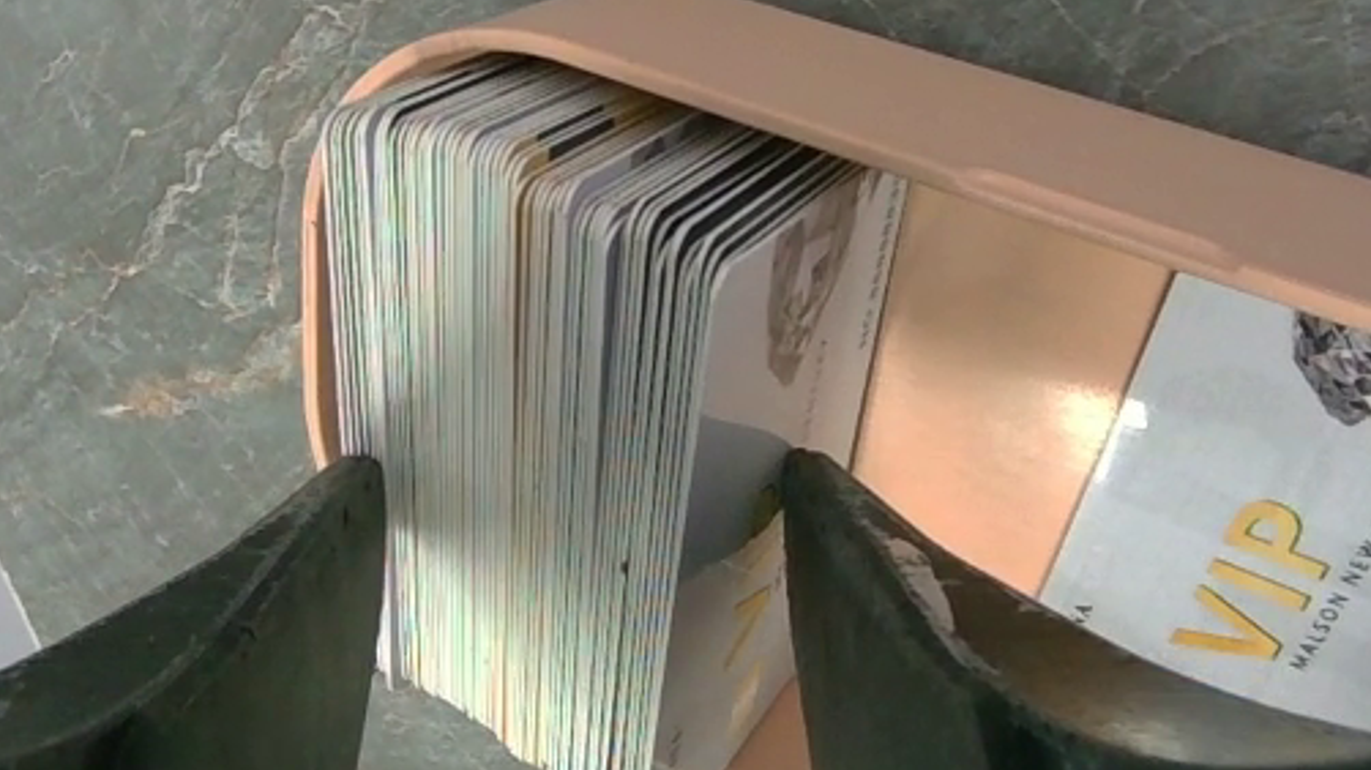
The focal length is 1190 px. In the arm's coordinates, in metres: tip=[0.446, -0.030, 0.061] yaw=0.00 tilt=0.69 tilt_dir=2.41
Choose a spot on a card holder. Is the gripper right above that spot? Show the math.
Card holder: pixel (1082, 197)
Where the gripper would land: (582, 478)
Offset right in the image: about 0.052 m
Offset up in the image: about 0.045 m
Image right, in the arm's axes = (cos(yaw), sin(yaw)) = (cos(0.00), sin(0.00)) = (1.000, 0.000)
Image up, in the arm's axes = (-sin(yaw), cos(yaw)) = (0.000, 1.000)
Move = offset right * image right + offset up * image up = 0.052 * (1.000, 0.000) + 0.045 * (0.000, 1.000) = (0.052, 0.045) m
Target = tip + move = (0.446, -0.030) + (0.052, 0.045) = (0.498, 0.015) m
Length of the move = sqrt(0.052^2 + 0.045^2) = 0.069 m
Lined up (within 0.02 m)? 0.069 >= 0.02, so no
